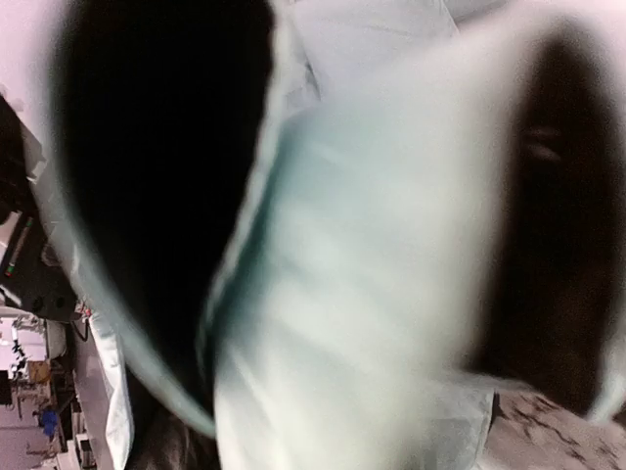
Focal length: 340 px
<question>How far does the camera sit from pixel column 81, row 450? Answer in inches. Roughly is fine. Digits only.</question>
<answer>23</answer>
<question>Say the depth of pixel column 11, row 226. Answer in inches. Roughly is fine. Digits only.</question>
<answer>4</answer>
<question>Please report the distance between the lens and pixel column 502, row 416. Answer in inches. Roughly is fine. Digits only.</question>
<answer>3</answer>
